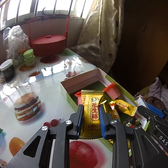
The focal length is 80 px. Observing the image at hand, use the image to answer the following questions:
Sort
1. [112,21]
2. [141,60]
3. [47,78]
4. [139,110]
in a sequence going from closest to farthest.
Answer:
[139,110] < [47,78] < [112,21] < [141,60]

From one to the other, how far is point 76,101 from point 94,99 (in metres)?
0.095

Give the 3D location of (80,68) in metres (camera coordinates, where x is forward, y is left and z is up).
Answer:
(0.316, 0.016, 0.062)

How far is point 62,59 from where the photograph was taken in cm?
35.5

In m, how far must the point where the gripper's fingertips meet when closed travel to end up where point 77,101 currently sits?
0.085

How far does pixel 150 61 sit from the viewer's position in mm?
593

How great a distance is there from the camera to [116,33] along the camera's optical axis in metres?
0.512

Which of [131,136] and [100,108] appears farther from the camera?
[100,108]

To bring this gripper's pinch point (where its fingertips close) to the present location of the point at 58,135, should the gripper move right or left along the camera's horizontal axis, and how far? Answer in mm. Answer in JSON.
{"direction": "left", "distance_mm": 33}

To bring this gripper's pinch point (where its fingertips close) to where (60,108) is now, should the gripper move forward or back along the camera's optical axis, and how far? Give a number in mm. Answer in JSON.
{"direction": "forward", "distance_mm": 60}

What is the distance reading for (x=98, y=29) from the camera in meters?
0.565

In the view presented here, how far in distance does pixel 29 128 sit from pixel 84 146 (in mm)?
133

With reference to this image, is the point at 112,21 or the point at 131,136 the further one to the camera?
the point at 112,21

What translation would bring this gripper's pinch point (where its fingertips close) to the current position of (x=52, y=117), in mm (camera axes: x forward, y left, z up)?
(38, 87, -40)

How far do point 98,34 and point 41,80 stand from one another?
601 millimetres

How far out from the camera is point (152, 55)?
0.552m

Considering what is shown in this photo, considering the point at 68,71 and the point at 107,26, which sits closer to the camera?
the point at 68,71

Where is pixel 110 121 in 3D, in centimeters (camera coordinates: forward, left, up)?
(7.8, -2.9, -4.2)

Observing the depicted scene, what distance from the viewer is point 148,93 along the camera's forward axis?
0.661 m

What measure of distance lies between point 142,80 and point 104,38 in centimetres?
64.8

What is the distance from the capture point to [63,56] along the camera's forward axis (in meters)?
0.373

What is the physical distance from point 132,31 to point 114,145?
923 mm

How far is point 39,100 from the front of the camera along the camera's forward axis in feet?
0.630

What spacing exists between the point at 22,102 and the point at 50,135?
18.1 cm

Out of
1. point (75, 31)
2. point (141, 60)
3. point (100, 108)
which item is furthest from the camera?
point (141, 60)

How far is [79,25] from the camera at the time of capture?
0.585 metres

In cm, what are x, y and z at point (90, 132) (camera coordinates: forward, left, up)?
(9.2, -0.8, -6.4)
